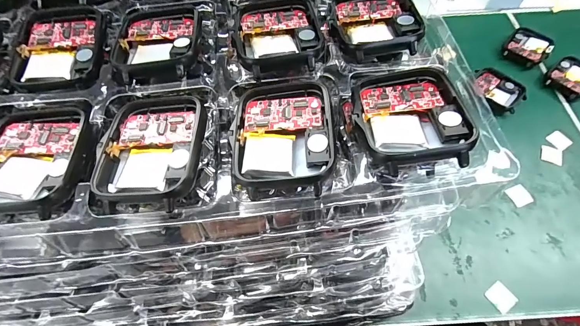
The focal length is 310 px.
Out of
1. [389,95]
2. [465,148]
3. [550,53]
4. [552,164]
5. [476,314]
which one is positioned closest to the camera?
[465,148]

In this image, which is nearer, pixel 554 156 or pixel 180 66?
pixel 180 66

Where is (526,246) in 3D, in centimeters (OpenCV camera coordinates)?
(17.1, 6.1, 22.9)

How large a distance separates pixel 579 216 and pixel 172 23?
31.0cm

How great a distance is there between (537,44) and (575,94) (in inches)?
2.46

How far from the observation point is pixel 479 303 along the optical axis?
0.695ft

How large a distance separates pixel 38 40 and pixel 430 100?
176 mm

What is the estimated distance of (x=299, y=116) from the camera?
0.119m

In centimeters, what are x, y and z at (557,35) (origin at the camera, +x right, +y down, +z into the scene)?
(27.5, -13.1, 32.4)

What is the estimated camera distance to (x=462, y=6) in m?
0.348

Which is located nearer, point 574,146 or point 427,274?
point 427,274

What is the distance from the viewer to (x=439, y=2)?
35.6 cm

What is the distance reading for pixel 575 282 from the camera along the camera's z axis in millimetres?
218

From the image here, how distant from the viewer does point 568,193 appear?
248 mm

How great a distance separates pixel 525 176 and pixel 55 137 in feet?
1.035

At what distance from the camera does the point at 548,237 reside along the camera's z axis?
23.3cm

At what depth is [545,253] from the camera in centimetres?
22.7

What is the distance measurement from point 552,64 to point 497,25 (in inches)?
2.77

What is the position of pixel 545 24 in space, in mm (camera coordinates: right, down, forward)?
(272, -148, 335)

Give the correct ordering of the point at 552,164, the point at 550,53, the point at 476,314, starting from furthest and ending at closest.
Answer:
1. the point at 550,53
2. the point at 552,164
3. the point at 476,314

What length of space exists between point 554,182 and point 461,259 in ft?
0.352

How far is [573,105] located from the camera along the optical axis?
28.9 cm

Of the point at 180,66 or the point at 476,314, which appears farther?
the point at 476,314
